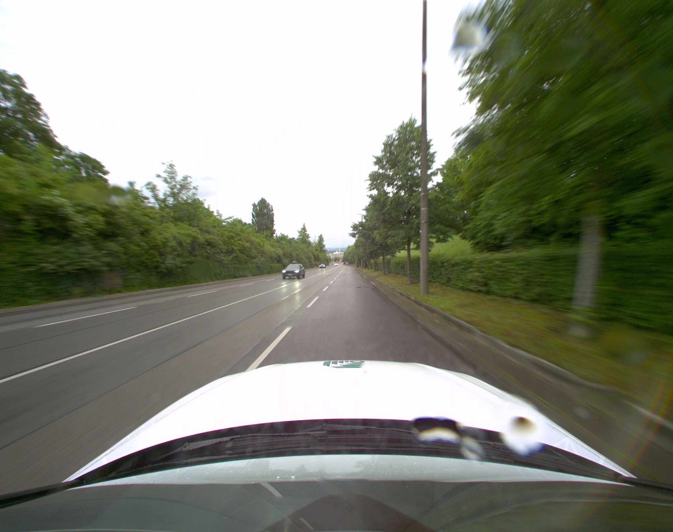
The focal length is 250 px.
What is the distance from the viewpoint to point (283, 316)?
7.80 meters

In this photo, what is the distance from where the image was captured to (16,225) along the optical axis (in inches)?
388

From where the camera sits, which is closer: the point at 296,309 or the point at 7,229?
the point at 296,309

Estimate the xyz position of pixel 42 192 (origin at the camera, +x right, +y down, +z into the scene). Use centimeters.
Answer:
(-1184, -294, 1040)

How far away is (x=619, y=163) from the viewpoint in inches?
105

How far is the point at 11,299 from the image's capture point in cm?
904

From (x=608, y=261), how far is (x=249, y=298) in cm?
1182

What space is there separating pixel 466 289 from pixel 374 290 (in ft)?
22.4

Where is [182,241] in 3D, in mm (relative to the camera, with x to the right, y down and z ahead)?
(-11033, -1718, 18364)

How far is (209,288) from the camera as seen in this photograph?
700 inches

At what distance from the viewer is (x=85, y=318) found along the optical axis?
25.5 ft

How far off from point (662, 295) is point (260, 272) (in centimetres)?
3394

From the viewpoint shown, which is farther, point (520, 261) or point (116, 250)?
point (116, 250)

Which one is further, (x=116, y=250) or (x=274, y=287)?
(x=274, y=287)

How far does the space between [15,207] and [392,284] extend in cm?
1613

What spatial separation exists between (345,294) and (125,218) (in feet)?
42.5

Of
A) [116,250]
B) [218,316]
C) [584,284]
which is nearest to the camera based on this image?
[584,284]

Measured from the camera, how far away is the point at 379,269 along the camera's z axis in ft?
105

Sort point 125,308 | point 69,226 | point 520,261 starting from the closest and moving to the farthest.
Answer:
point 520,261 → point 125,308 → point 69,226

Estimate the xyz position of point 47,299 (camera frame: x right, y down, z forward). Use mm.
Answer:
(-11342, 1286, 10183)

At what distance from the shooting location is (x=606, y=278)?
377cm

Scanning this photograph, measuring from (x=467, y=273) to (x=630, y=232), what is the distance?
4.37 m

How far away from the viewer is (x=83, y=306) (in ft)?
33.3
